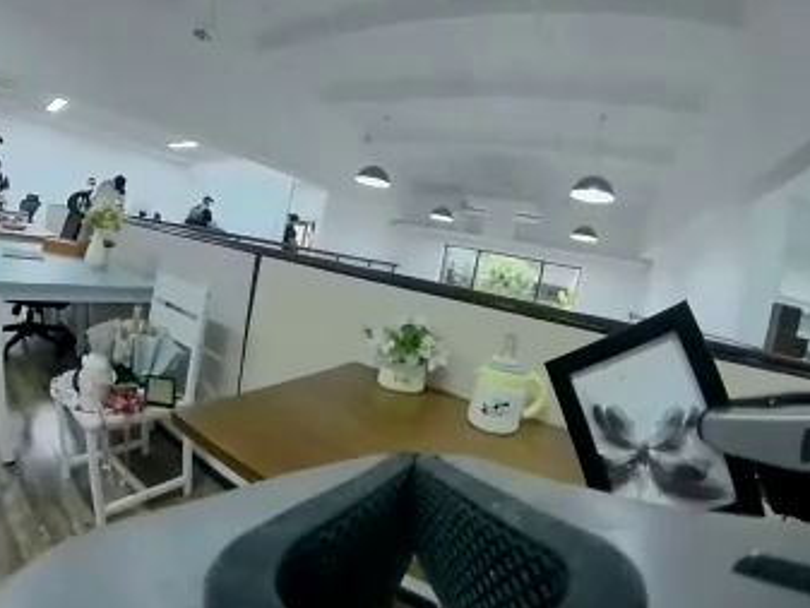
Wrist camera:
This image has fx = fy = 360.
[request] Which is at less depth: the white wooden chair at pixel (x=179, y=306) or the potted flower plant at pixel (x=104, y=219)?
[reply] The white wooden chair
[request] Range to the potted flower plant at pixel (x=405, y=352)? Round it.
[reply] 86 cm
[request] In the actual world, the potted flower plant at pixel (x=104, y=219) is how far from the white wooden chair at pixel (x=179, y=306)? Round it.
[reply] 74 cm
